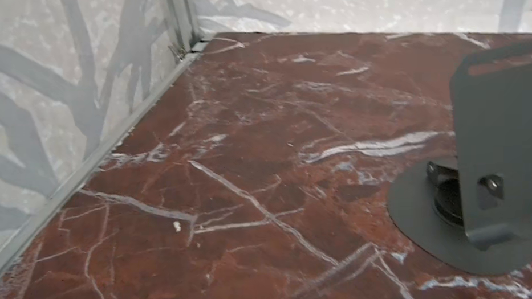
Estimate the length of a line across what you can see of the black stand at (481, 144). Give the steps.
Physical size: about 11.0 cm
Edges: (475, 53), (491, 274)
Size in the image = sqrt((491 - 475)^2 + (274 - 53)^2) = 222 px
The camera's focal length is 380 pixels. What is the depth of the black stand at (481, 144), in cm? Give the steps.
Depth = focal length * physical size / size in the image = 380 * 11.0 / 222 = 18.8 cm
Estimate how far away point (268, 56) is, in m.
0.421
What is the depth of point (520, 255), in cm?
20.3
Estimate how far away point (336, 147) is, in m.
0.291
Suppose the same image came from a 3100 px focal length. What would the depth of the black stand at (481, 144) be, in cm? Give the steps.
Depth = focal length * physical size / size in the image = 3100 * 11.0 / 222 = 153.6 cm
